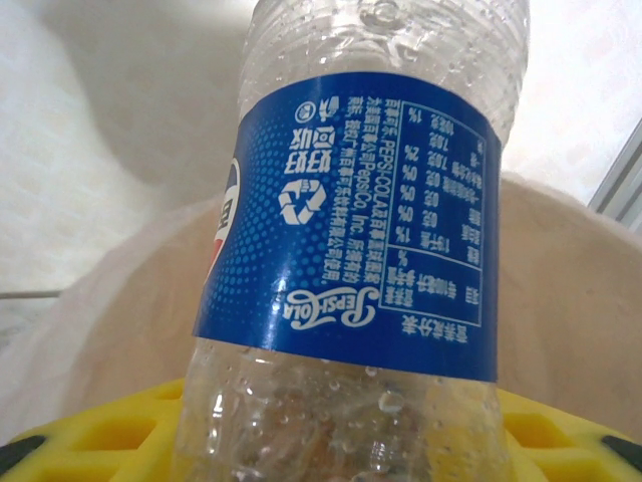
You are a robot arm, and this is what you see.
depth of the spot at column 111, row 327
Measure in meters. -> 0.169 metres
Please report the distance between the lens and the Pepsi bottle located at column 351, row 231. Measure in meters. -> 0.059 metres
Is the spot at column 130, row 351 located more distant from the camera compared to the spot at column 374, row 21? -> yes
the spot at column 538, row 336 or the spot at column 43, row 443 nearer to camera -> the spot at column 43, row 443
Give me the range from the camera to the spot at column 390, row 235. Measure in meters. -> 0.060 metres
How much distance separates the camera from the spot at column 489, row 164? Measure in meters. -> 0.074 metres
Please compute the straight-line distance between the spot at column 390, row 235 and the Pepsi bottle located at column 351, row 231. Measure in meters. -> 0.006 metres
